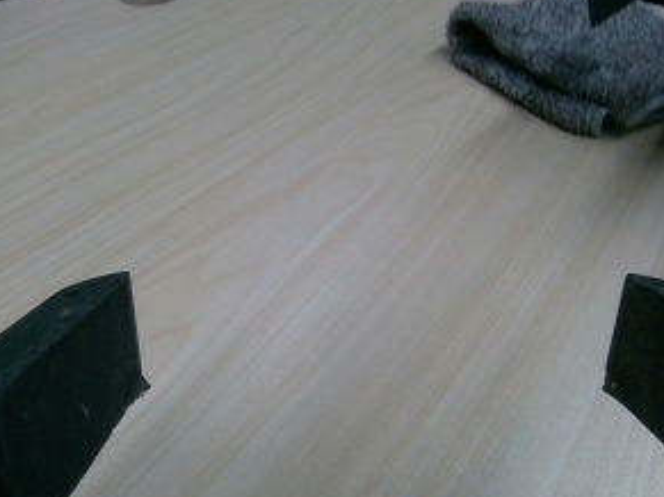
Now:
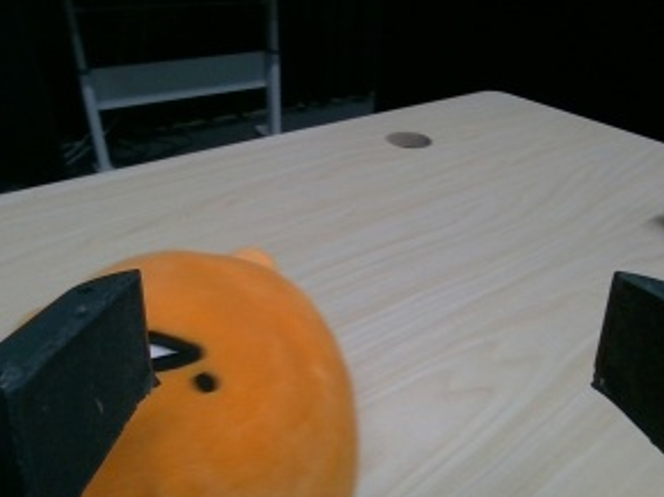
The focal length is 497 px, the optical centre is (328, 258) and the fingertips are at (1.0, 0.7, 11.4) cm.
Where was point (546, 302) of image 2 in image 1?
[288, 182]
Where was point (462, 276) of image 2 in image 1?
[183, 168]
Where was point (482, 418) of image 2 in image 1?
[170, 373]
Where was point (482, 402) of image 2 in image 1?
[174, 348]
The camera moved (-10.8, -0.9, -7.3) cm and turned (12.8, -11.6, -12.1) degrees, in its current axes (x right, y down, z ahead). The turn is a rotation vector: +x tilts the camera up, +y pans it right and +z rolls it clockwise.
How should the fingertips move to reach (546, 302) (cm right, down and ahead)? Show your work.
Same point in image 1: (288, 182)
Lens distortion: small
With the camera's turn undone = (288, 182) rotated by (-12.8, 11.6, 12.1) degrees = (394, 297)
Parallax in x = 394 − 546 = -152 px
Pixels from centre = 394 − 328 = 66 px
Depth = (focal length × move right − pixels from centre × move ahead) / parallax = (497 × (-10.8) − 66 × (-7.3)) / (-152) = (-5367.6 − (-481.8)) / (-152) = -4885.8 / (-152) = 32.1 cm
Right of the camera = (x − centre x) × depth / focal length = (546 − 328) × 32.1 / 497 = 14.1 cm
Down from the camera = (y − centre y) × depth / focal length = (302 − 258) × 32.1 / 497 = 2.8 cm
From the fingertips = (right, down, depth) − fingertips = (14.1, 2.8, 32.1) − (1.0, 0.7, 11.4) = (13.1, 2.1, 20.7) cm
Between the fingers? no
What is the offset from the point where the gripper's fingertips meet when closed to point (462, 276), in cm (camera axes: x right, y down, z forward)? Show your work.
Same point in image 1: (183, 168)
Lens distortion: small
With the camera's turn undone = (183, 168) rotated by (-12.8, 11.6, 12.1) degrees = (298, 264)
Parallax in x = 298 − 462 = -164 px
Pixels from centre = 298 − 328 = -30 px
Depth = (focal length × move right − pixels from centre × move ahead) / parallax = (497 × (-10.8) − (-30) × (-7.3)) / (-164) = (-5367.6 − 219) / (-164) = -5586.6 / (-164) = 34.1 cm
Right of the camera = (x − centre x) × depth / focal length = (462 − 328) × 34.1 / 497 = 9.2 cm
Down from the camera = (y − centre y) × depth / focal length = (276 − 258) × 34.1 / 497 = 1.2 cm
From the fingertips = (right, down, depth) − fingertips = (9.2, 1.2, 34.1) − (1.0, 0.7, 11.4) = (8.2, 0.5, 22.7) cm
Between the fingers? no
